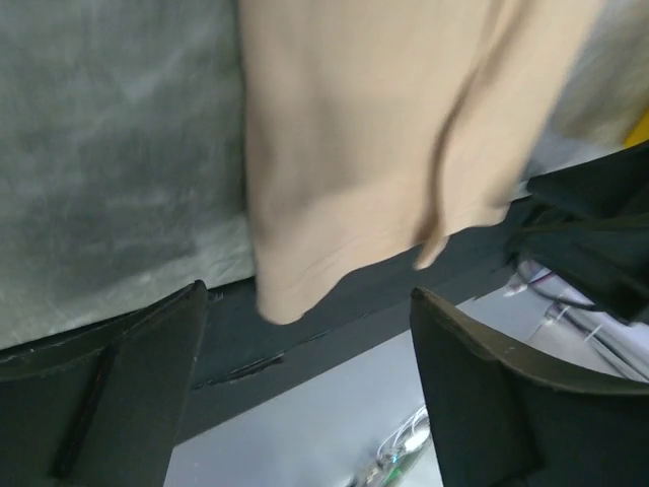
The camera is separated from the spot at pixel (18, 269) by 126 mm.
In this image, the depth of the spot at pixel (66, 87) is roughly 104 mm.
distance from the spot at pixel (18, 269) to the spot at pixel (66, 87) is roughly 62 mm
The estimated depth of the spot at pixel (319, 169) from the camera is 177 mm.
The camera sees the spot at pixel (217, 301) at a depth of 189 mm.
